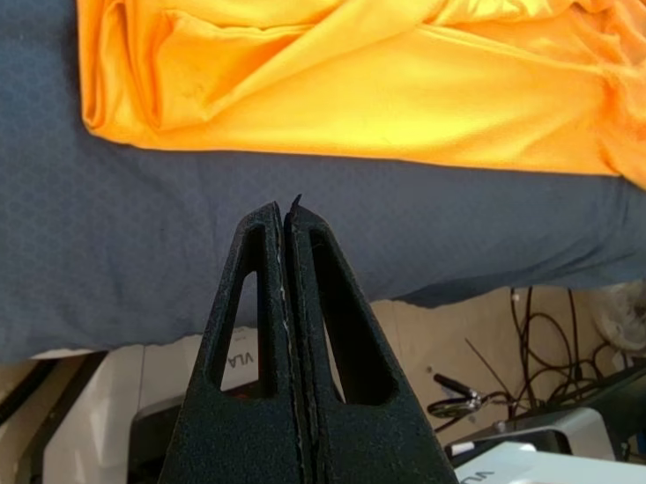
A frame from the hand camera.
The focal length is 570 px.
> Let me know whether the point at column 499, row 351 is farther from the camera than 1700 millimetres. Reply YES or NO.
NO.
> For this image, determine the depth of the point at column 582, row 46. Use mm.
527 millimetres.
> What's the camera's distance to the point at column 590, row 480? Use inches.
15.7 inches.
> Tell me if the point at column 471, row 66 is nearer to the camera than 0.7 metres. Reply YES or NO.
YES.
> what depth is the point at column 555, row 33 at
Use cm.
50.8 centimetres.
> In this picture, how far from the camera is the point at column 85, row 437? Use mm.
565 millimetres.
